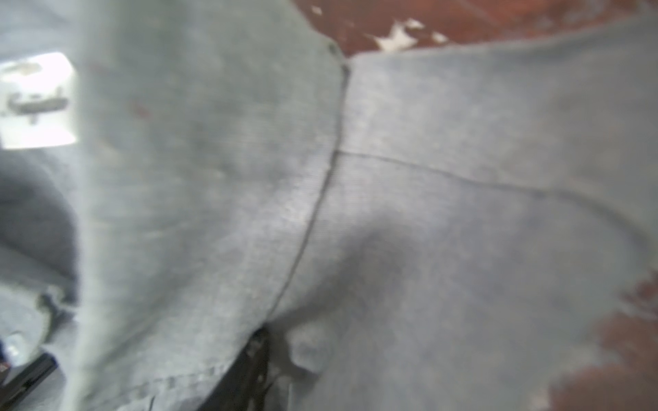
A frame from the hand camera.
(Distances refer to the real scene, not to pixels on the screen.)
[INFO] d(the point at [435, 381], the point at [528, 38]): 10.8 cm
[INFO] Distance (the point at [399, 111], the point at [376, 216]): 3.6 cm
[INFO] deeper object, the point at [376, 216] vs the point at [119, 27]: the point at [376, 216]
